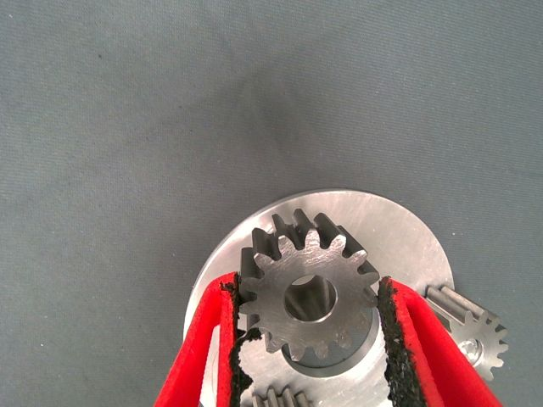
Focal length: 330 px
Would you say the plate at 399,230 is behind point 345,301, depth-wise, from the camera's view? Yes
